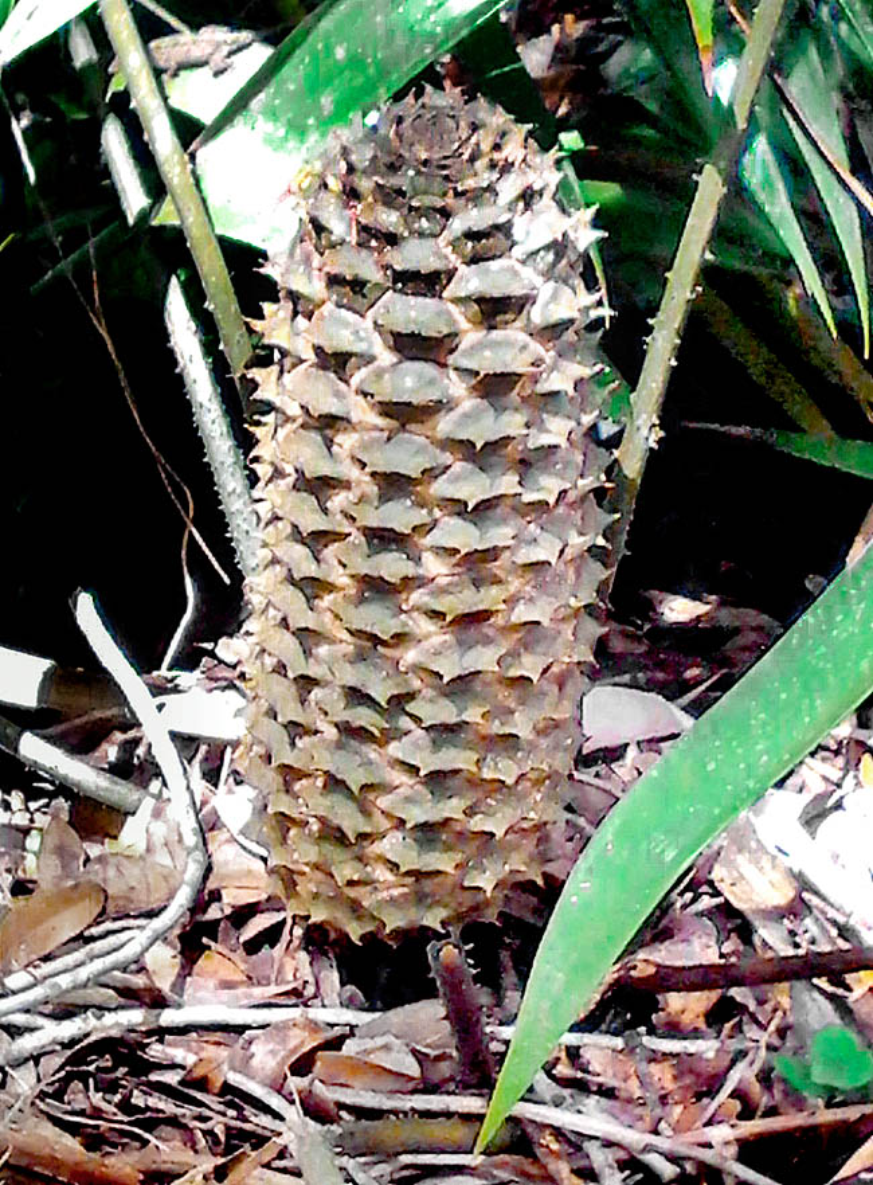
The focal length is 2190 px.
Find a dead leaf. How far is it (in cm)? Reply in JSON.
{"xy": [627, 716], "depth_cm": 119.2}
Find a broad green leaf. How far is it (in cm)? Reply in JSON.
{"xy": [823, 176], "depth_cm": 111.2}
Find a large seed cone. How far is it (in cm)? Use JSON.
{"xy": [426, 520], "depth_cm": 91.5}
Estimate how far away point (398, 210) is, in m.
0.88
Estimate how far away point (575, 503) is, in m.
0.95
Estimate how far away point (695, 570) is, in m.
1.33
